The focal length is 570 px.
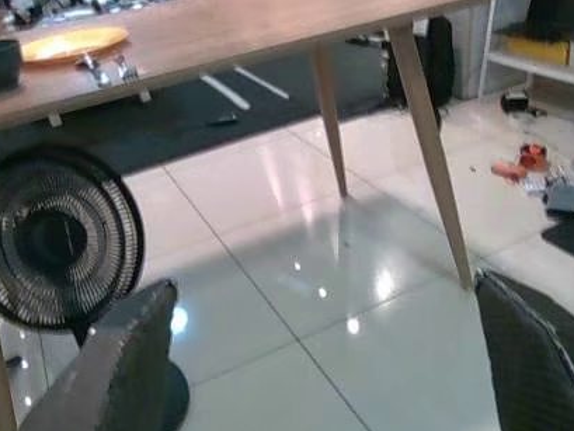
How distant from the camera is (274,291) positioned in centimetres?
135.1

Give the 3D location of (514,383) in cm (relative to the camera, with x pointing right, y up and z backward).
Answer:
(3.7, -2.7, -9.3)

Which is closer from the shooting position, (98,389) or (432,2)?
(98,389)

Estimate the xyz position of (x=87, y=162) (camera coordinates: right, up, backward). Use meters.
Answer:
(-0.314, 0.085, -0.896)

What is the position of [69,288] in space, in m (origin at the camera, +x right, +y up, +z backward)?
(-0.327, -0.109, -0.852)

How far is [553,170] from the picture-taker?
5.537 ft

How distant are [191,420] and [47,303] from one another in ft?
1.229

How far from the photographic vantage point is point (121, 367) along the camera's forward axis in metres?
0.079

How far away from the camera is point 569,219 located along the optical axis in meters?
1.452

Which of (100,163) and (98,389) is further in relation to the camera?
(100,163)

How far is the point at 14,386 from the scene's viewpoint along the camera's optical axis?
3.865 ft

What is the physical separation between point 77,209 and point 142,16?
449 millimetres

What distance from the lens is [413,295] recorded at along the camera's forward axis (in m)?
1.279

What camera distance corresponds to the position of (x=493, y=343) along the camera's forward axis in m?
0.102

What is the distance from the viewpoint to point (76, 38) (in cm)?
94.9

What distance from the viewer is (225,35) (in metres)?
0.880

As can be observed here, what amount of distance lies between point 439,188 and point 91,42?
0.703 meters

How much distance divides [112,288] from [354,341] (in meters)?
0.520

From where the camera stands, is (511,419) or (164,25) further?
(164,25)

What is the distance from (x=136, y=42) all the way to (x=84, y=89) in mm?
216

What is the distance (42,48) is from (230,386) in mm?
696
